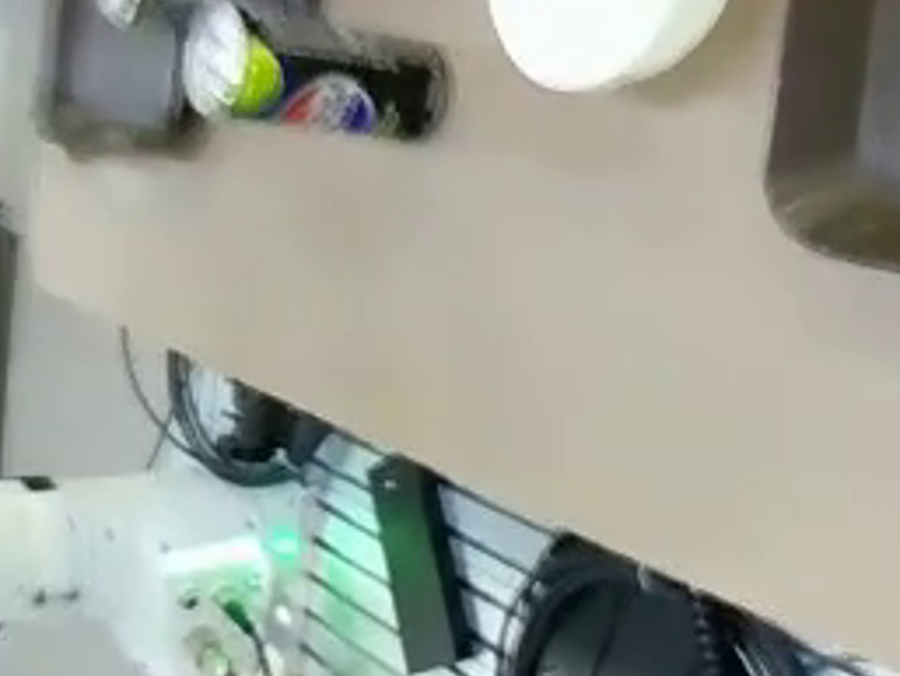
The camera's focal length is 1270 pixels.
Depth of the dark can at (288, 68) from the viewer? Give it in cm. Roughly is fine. Looks like 53 cm.
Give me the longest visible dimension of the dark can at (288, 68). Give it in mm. It measures roughly 125 mm.
